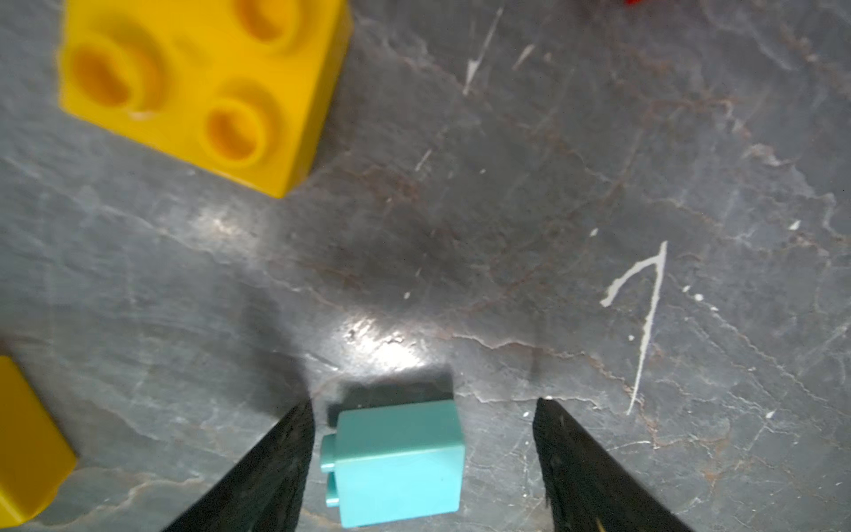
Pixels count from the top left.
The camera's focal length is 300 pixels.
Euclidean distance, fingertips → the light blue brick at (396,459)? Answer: 14 mm
